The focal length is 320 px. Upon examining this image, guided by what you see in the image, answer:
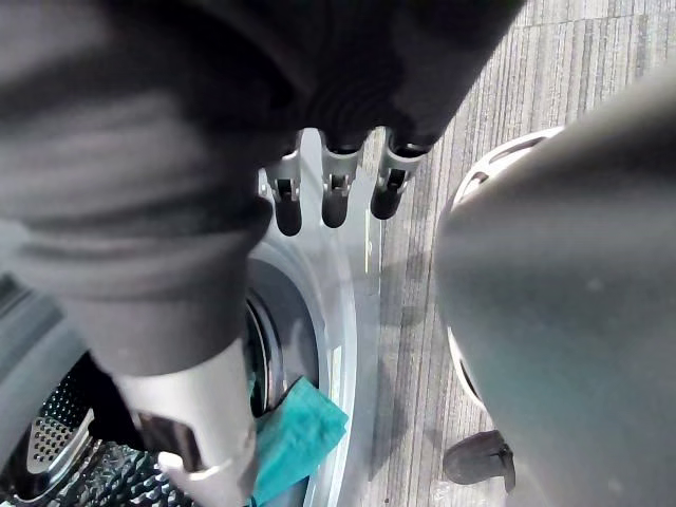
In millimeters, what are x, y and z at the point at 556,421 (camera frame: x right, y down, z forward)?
(52, 35, 72)

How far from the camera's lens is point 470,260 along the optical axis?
4.89 inches

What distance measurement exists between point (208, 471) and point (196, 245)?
5.1 cm

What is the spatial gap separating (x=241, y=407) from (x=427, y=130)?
0.093 meters

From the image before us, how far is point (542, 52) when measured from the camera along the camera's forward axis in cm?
48.6

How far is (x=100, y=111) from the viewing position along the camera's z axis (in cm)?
3.7

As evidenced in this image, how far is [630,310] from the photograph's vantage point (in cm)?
6.0

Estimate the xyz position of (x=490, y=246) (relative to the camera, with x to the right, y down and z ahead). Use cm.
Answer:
(5.4, -0.6, 10.6)

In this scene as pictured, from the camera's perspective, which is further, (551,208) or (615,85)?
(615,85)

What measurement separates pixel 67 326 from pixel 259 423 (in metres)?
0.264

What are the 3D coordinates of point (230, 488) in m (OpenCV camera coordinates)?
(-0.023, 0.052, 0.074)

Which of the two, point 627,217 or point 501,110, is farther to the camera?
point 501,110

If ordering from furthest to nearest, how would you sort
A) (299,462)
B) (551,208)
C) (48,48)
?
(299,462) > (551,208) > (48,48)

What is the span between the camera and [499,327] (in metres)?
0.090

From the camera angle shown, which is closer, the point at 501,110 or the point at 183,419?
the point at 183,419

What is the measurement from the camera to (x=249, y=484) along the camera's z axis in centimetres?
8.1

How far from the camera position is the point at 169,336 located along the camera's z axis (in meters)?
0.054

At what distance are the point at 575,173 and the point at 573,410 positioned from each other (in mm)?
54

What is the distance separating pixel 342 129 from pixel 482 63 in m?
0.036

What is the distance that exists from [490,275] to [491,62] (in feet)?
1.860

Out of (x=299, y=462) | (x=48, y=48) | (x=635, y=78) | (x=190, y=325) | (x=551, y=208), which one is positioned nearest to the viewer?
(x=48, y=48)

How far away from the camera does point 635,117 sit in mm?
69

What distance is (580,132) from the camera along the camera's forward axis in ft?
0.269
